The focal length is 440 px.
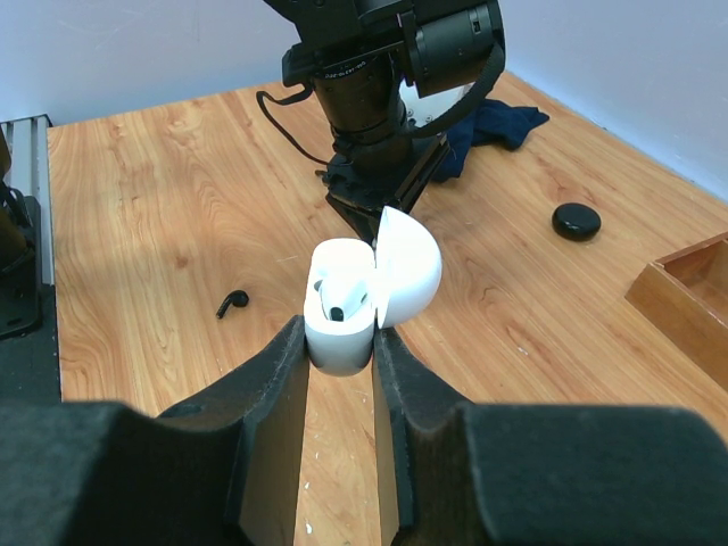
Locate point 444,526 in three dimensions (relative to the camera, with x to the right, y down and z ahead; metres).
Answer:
(0.009, 0.027, 0.046)

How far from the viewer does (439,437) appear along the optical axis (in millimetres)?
42

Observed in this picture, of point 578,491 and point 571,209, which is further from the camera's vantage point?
point 571,209

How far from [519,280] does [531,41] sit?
19.83 inches

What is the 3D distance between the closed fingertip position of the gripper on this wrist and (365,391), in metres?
0.21

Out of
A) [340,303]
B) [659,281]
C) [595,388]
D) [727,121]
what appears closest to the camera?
[340,303]

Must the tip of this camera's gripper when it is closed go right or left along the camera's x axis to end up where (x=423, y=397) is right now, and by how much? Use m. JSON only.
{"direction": "right", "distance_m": 0.018}

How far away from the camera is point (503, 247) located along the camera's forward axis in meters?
0.46

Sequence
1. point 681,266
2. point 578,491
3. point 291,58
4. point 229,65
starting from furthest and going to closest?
point 229,65 → point 681,266 → point 291,58 → point 578,491

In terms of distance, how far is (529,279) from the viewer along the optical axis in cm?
43.2

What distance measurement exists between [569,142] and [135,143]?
1.925ft

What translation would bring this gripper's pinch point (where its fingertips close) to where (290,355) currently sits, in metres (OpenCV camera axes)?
(-0.011, 0.001, -0.041)

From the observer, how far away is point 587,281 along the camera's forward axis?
1.413ft

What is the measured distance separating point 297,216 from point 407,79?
23.3 centimetres

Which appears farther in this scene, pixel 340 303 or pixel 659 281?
pixel 659 281

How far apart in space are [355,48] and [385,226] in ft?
0.61

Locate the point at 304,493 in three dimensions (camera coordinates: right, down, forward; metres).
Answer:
(-0.038, 0.150, 0.296)

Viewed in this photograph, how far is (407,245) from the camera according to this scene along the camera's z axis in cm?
12.6

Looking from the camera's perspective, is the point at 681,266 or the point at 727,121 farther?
the point at 727,121

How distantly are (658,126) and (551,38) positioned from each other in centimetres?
22.4

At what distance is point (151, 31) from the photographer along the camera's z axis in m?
0.62

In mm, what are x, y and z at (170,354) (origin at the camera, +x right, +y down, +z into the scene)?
(-159, 70, 368)

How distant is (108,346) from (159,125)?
37.0cm

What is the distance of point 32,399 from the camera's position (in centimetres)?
33.7

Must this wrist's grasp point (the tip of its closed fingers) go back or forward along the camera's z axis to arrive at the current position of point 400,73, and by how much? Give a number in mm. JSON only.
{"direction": "forward", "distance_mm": 149}

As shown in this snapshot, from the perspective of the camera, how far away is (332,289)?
0.13 meters

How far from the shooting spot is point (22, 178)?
529 mm
